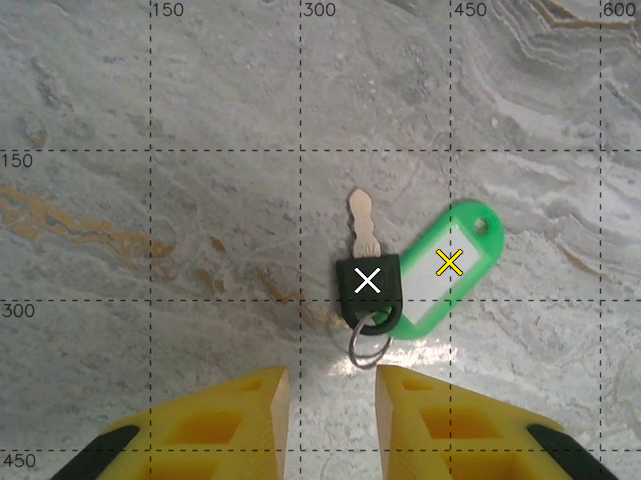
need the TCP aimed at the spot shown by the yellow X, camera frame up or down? up
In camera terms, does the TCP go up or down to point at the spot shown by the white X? up
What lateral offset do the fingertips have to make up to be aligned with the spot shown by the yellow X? 3.6cm right
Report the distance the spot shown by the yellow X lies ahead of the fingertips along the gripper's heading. 3.6cm
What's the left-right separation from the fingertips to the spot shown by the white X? 1.0cm right
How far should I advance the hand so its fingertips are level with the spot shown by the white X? 2.5cm
